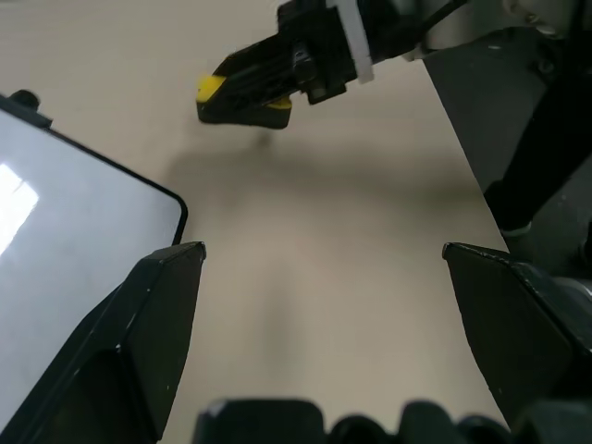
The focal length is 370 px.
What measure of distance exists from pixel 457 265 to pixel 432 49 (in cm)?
17.6

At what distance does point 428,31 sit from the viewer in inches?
8.31

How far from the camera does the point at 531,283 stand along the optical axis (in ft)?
0.23

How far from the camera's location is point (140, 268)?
0.243ft

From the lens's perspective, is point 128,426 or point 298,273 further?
point 298,273

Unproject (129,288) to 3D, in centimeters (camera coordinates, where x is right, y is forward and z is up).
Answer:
(-3.1, 6.8, -1.2)

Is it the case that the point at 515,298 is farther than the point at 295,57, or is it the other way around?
the point at 295,57

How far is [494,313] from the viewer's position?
0.08 m

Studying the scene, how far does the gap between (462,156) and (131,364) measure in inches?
11.86

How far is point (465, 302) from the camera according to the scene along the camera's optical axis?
93mm

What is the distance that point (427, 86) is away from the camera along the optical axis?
1.176ft

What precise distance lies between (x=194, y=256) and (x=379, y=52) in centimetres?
18.4

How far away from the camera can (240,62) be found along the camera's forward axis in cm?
23.5

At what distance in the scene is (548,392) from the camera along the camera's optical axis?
0.06 m

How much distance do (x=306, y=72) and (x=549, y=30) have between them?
144 mm

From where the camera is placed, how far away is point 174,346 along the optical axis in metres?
0.08

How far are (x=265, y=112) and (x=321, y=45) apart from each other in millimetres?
59

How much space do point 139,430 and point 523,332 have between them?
0.244 feet

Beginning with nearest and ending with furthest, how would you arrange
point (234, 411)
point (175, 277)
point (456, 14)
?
1. point (234, 411)
2. point (175, 277)
3. point (456, 14)

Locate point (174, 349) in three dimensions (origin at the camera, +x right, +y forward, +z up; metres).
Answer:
(-0.026, 0.078, -0.027)

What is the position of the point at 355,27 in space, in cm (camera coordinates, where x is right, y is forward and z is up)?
(3.3, 20.2, 11.0)

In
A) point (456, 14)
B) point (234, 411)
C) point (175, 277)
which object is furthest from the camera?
point (456, 14)
